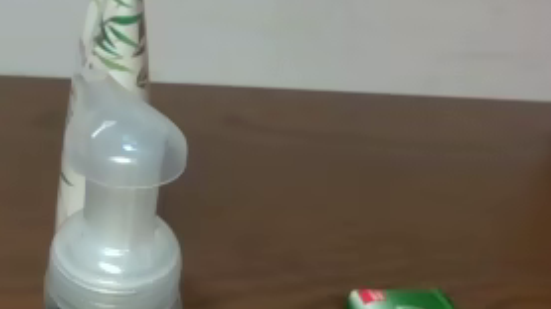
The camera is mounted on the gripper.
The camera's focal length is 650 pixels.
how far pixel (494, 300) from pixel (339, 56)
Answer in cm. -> 29.7
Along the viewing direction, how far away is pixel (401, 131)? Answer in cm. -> 62.0
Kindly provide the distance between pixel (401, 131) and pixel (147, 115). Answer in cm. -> 46.4
